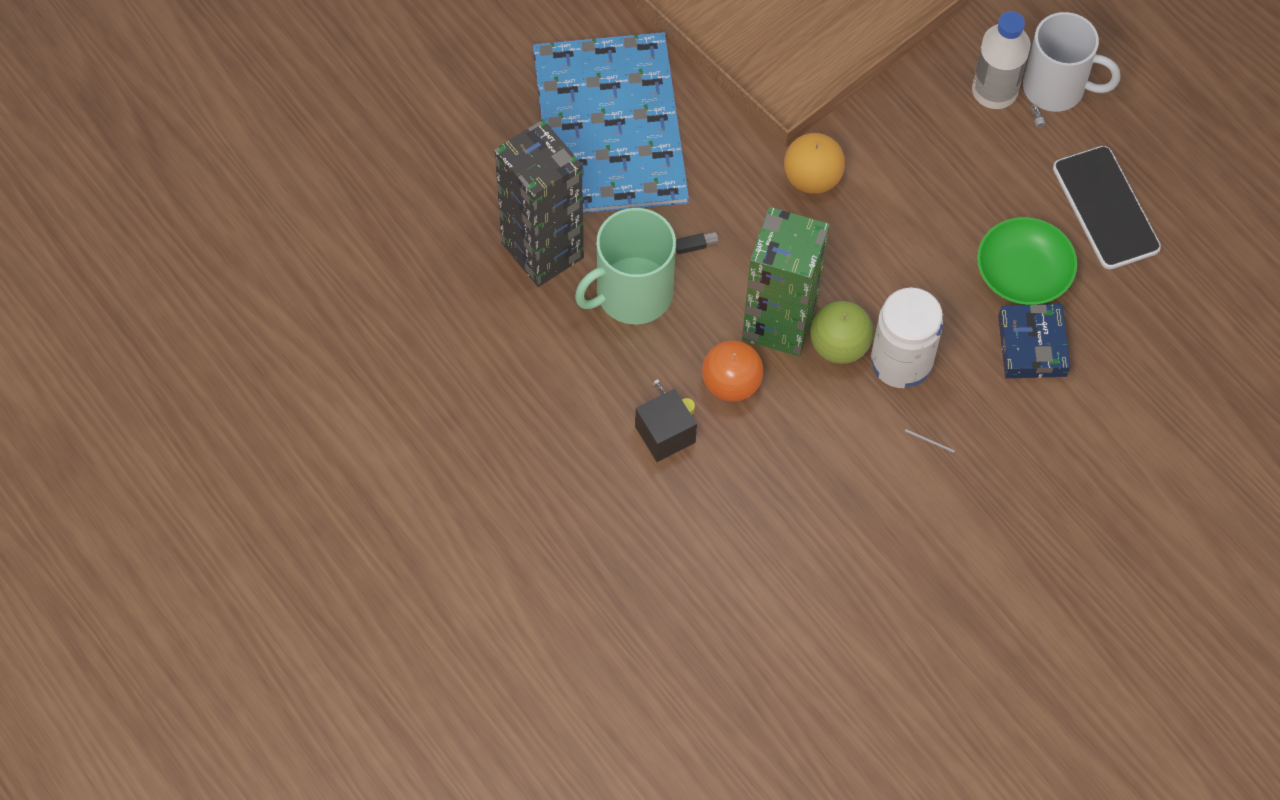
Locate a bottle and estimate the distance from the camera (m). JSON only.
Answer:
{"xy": [1001, 62], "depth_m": 3.058}

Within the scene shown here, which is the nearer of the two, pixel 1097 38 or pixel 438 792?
pixel 438 792

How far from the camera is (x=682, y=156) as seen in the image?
309.9 cm

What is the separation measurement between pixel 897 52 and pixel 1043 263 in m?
0.33

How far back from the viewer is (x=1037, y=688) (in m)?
2.82

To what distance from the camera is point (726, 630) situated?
2.85 metres

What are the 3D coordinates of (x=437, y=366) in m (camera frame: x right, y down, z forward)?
(-0.234, -0.039, 2.987)

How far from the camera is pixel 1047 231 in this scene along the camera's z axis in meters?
3.05

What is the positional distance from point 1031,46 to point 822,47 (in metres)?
0.26

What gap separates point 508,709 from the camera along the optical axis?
2.81m

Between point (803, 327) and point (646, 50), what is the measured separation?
45.4 cm

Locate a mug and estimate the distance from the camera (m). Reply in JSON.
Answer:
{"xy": [1064, 62], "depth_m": 3.173}

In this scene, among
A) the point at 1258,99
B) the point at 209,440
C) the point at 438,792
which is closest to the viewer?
the point at 438,792

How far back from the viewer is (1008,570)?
113.53 inches

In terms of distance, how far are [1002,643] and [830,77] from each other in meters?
0.75

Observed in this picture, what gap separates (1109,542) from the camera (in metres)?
2.90

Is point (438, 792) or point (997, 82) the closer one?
point (438, 792)

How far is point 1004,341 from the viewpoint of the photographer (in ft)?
9.79

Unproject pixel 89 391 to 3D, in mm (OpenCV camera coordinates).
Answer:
(-631, -10, 2968)
